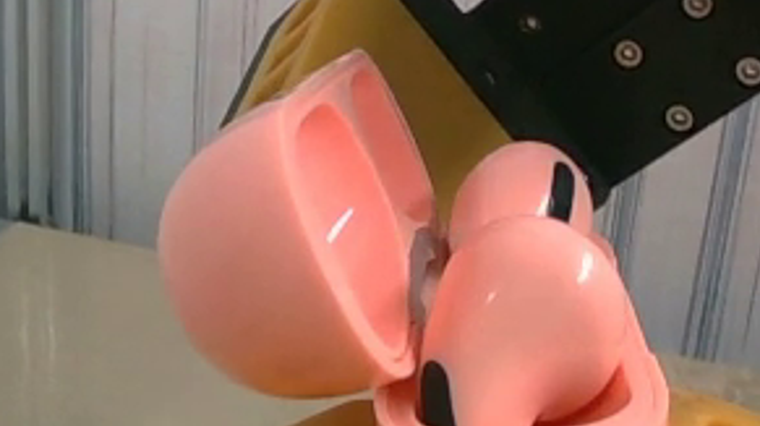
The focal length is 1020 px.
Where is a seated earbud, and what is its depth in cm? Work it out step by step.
Pixel: (523, 343)
Edges: (427, 324), (628, 324)
Size in the image = 628 - 427 = 201 px
Physical size ≈ 1.5 cm
Depth = focal length * physical size / size in the image = 1020 * 1.5 / 201 = 7.6 cm
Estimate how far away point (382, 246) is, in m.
0.083
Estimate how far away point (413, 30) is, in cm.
16.7
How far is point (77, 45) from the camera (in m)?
0.812
